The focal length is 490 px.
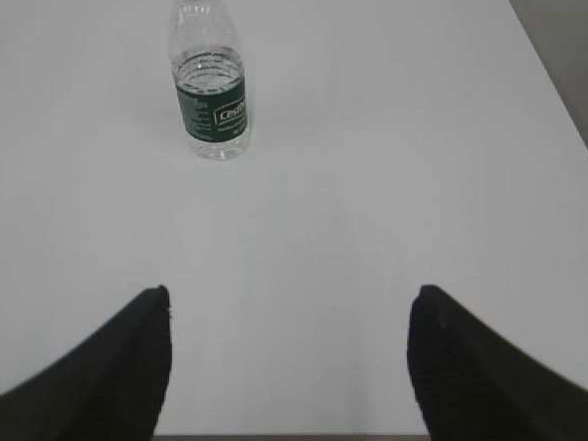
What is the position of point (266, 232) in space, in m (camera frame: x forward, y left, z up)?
(0.410, 0.023, -0.010)

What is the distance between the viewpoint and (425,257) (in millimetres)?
395

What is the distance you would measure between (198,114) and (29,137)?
18.6cm

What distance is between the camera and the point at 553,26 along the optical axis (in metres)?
0.723

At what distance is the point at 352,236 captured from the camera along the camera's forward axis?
40.7 cm

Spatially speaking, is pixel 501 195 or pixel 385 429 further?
pixel 501 195

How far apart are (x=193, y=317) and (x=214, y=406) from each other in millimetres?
67

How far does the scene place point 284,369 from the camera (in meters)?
0.342

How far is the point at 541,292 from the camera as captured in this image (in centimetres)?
37.7

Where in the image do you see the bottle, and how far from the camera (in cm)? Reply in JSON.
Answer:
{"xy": [211, 73], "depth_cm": 38.1}

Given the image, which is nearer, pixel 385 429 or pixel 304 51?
pixel 385 429

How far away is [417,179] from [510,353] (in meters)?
0.368

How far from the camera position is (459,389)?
9.2 cm

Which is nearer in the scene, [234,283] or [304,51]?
[234,283]

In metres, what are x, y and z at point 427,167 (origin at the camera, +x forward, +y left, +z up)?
(0.451, -0.123, 0.049)

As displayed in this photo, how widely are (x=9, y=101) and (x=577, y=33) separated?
2.494 ft

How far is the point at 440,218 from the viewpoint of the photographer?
1.369 feet

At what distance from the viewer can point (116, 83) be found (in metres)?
0.521
